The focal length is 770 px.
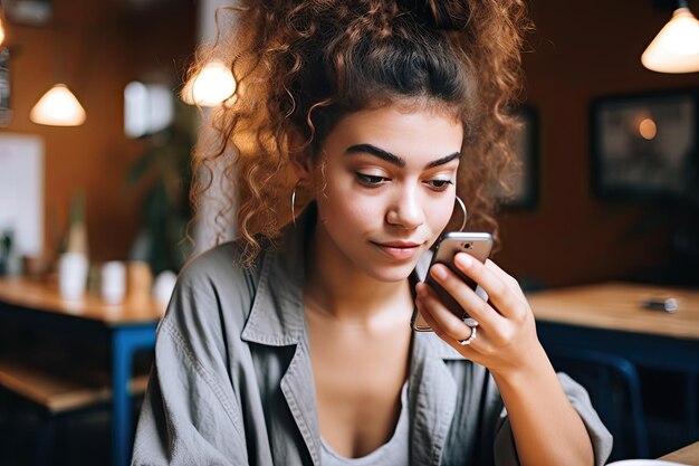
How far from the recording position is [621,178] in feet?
16.8

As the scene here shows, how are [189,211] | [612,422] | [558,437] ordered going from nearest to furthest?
[558,437] < [612,422] < [189,211]

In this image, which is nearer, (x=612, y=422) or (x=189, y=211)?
(x=612, y=422)

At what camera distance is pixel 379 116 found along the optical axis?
115 cm

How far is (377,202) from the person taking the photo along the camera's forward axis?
1.12 meters

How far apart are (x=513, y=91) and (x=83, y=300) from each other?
2802 mm

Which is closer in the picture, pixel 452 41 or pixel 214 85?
pixel 452 41

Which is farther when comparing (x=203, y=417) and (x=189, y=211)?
(x=189, y=211)

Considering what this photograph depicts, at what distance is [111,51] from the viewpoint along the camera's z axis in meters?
7.80

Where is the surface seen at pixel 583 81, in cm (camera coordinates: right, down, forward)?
(164, -107, 538)

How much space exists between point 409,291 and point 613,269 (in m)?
4.18

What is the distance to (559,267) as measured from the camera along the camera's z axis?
5.57 metres

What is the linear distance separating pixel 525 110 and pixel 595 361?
3.78 meters

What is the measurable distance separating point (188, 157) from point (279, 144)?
5.37 metres

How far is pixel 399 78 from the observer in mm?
1170

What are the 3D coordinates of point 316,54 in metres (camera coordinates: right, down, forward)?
(-0.05, -0.29, 1.22)

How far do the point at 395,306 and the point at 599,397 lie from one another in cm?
118

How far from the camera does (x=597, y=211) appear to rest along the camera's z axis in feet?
17.4

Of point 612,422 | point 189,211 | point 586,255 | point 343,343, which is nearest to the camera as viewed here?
point 343,343

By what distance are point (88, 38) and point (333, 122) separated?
7169mm

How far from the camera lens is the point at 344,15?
3.99 ft

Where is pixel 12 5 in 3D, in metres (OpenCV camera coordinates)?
(-3.02, -2.04, 6.86)

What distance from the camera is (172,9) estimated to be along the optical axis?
24.8 feet
